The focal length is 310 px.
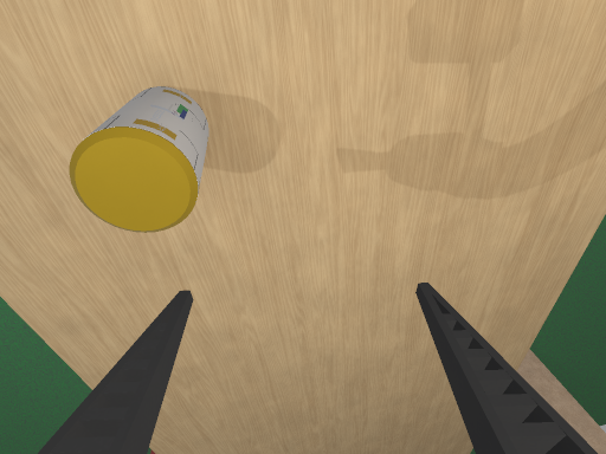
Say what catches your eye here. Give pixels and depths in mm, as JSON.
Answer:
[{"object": "can", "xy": [143, 162], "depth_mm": 165}]

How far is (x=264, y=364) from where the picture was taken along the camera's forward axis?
1.635 ft

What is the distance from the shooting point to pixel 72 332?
382mm

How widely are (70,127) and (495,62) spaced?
0.389 m

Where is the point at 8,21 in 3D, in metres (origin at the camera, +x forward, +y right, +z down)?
(0.214, -0.205, -0.143)

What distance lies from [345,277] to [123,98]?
318mm

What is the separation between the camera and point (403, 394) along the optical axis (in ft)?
2.151

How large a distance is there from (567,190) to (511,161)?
0.389ft

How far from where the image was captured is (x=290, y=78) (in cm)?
26.8

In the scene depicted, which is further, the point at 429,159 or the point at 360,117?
the point at 429,159

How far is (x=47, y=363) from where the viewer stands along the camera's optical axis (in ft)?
4.564

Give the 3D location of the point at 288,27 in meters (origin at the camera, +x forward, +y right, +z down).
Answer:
(0.247, -0.012, -0.161)

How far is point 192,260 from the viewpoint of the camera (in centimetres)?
35.6

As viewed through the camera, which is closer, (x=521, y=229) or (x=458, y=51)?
(x=458, y=51)

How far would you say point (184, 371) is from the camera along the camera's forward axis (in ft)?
1.537

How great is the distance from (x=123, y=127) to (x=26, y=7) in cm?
15.0

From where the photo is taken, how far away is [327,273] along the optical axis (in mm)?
410

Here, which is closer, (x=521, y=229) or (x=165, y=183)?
(x=165, y=183)
